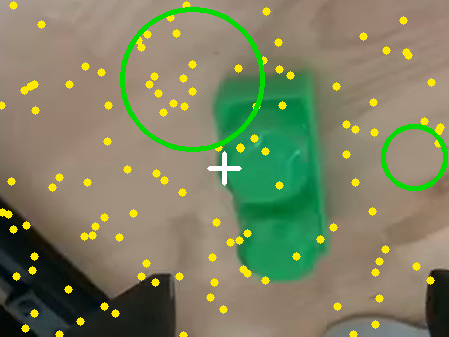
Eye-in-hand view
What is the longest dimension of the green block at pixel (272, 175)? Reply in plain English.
6.8 centimeters end to end.
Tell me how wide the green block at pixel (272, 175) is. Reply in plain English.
Somewhere near 3.2 centimeters.
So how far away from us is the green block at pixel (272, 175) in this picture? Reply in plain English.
Depth: 15.9 centimeters.
